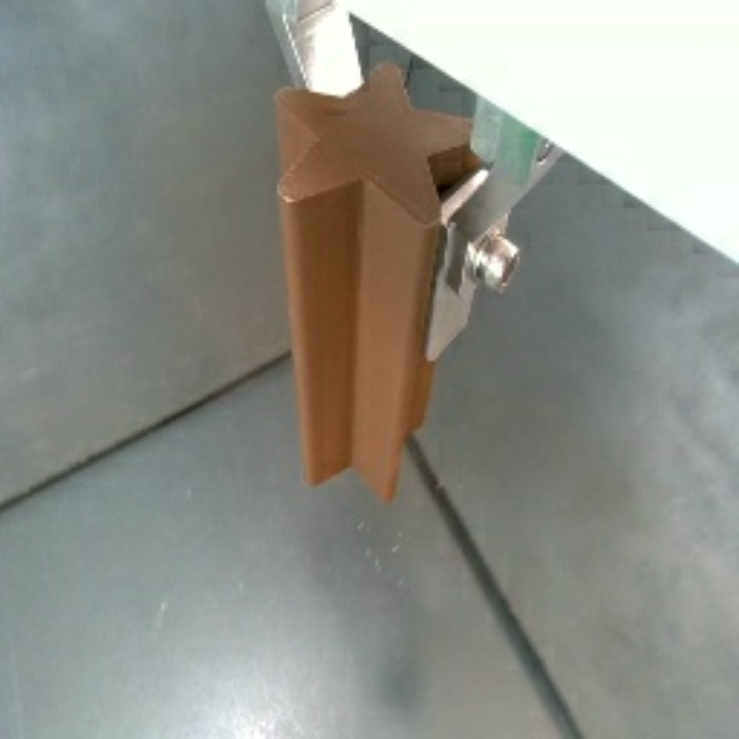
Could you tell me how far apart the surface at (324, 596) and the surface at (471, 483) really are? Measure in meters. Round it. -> About 0.10 meters, straight-line.
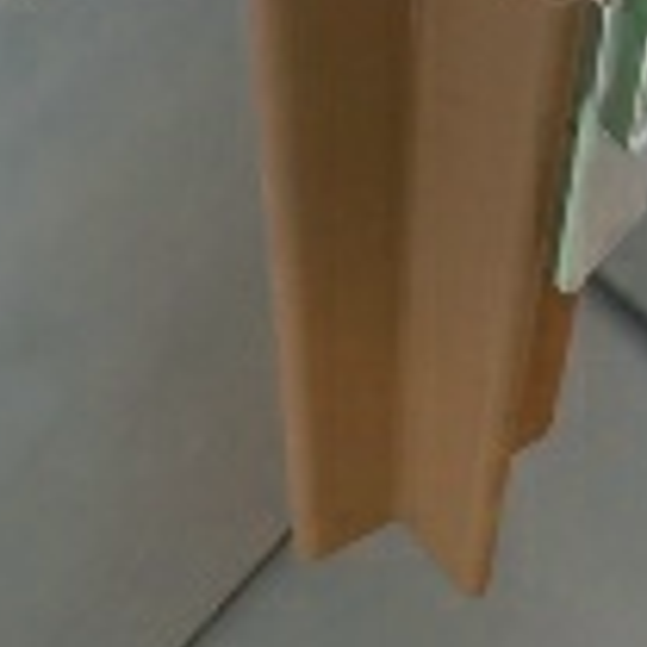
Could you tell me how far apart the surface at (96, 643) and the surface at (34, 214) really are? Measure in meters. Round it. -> About 0.13 meters, straight-line.
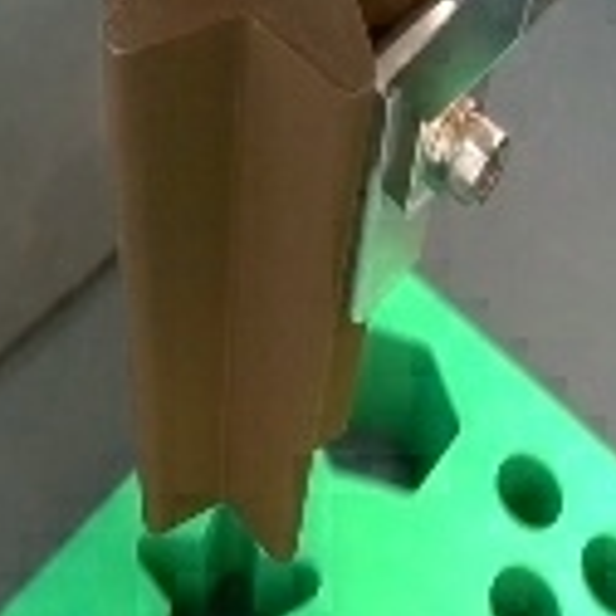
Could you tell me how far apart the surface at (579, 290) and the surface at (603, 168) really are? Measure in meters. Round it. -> About 0.07 meters, straight-line.
